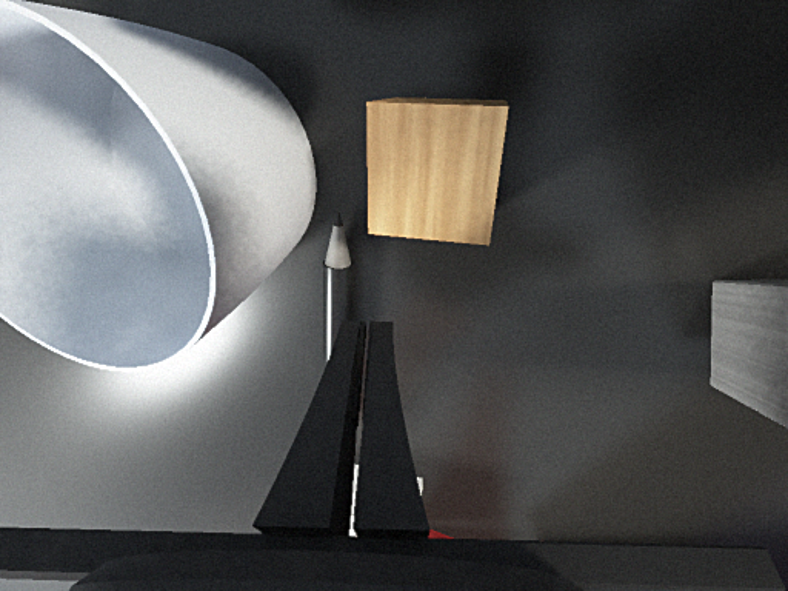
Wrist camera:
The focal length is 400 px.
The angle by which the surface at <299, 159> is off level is 85 deg.
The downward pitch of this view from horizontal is 59 deg.
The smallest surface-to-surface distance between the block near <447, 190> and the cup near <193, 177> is 0.9 inches.
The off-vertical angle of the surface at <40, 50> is 3 deg.
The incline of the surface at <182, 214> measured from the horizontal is 0 deg.
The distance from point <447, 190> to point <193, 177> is 2.1 inches.
